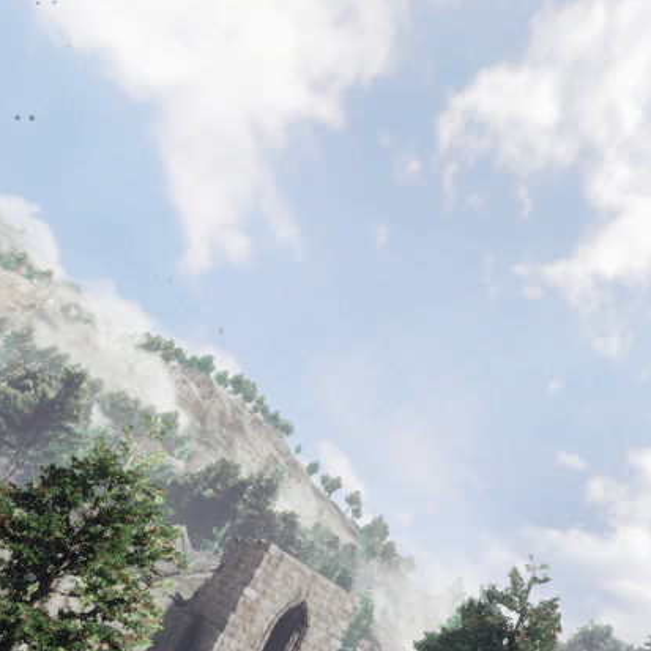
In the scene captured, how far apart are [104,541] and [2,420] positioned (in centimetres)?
3913

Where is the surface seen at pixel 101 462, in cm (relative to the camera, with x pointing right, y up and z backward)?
(-484, -310, -1095)

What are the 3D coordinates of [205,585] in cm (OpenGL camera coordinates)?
(-618, -1369, -2496)

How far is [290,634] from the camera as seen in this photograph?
2579 centimetres

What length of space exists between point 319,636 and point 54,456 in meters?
33.3

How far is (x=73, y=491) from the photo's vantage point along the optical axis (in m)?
10.7

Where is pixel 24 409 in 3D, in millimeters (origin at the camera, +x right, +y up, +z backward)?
(-25801, -7703, -44299)

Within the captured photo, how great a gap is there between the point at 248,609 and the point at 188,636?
11.6 feet

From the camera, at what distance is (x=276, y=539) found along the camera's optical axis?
236 ft

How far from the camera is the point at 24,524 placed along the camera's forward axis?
9239mm

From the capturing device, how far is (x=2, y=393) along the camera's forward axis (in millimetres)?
43300

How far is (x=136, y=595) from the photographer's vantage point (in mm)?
10823

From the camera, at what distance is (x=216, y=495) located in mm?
57682

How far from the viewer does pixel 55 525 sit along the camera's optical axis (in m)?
10.1

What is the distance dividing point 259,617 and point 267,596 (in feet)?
2.99

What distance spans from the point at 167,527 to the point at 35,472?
5213cm

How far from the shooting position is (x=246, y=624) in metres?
21.1

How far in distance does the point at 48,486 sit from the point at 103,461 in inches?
48.4
